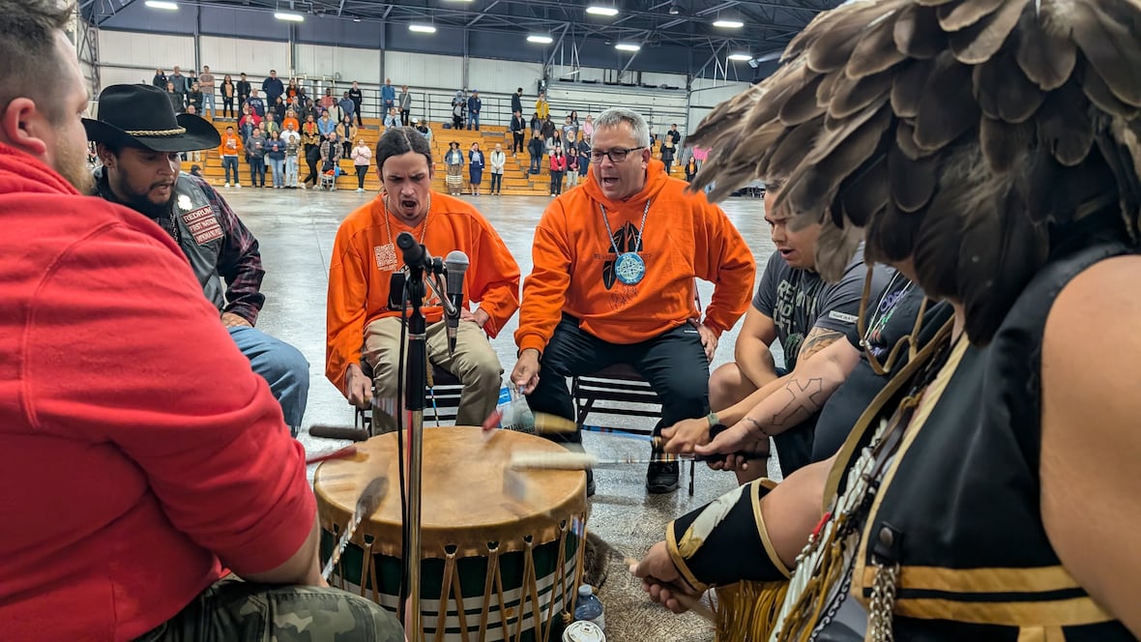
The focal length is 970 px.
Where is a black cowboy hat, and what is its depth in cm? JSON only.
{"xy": [147, 121], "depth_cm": 259.1}
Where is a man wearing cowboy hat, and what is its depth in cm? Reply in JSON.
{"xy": [193, 221], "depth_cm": 282.5}
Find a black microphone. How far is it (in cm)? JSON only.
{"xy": [454, 292], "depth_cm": 175.5}
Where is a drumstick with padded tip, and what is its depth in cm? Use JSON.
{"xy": [357, 518], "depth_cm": 172.6}
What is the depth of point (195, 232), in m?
2.825
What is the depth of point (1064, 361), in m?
0.839
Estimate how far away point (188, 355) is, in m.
1.121
